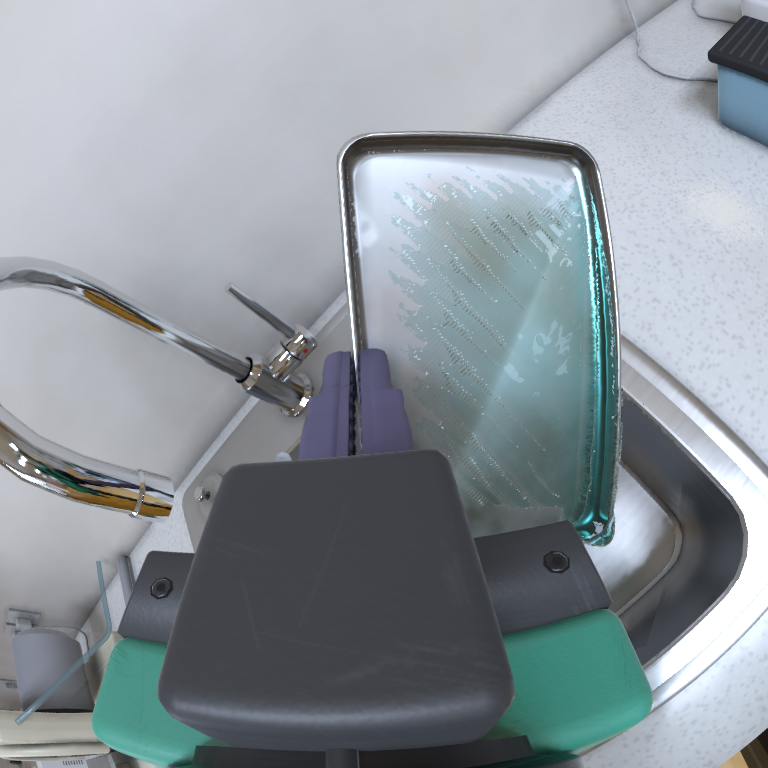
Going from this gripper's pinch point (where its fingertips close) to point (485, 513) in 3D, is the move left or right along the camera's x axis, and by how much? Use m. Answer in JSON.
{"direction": "right", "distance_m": 0.063}

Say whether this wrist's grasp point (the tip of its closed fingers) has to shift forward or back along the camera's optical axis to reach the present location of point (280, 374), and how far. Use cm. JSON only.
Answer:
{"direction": "forward", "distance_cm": 22.5}

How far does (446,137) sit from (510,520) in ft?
0.625

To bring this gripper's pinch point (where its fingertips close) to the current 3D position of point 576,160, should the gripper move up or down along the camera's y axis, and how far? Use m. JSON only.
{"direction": "up", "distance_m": 0.109}

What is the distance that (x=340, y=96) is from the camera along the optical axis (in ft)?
1.015

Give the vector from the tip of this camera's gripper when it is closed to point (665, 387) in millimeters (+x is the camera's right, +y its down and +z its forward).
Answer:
(224, 10, 70)

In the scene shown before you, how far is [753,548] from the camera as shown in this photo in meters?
0.162

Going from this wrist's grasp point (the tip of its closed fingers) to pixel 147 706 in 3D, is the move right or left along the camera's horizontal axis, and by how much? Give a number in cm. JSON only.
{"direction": "left", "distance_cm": 2.1}

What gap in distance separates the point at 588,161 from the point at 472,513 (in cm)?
19.0

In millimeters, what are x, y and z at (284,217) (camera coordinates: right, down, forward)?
(-104, -174, 371)

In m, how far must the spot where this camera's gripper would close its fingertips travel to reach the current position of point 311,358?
0.300

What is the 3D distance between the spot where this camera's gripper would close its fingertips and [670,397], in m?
0.236

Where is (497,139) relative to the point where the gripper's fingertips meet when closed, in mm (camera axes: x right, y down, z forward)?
(65, -107, -18)

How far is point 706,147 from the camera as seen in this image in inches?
10.37

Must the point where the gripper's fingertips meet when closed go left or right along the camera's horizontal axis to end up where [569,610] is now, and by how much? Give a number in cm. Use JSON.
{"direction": "right", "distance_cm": 3.9}

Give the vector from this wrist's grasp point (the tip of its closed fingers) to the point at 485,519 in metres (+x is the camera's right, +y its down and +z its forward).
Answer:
(0.064, 0.077, 0.018)

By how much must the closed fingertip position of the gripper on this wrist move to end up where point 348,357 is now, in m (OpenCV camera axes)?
(-0.003, -0.004, -0.011)

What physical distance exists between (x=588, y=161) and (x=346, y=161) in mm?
121

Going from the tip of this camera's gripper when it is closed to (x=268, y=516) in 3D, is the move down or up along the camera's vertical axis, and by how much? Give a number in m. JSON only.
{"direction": "down", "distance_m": 0.022}

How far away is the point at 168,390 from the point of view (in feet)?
1.394
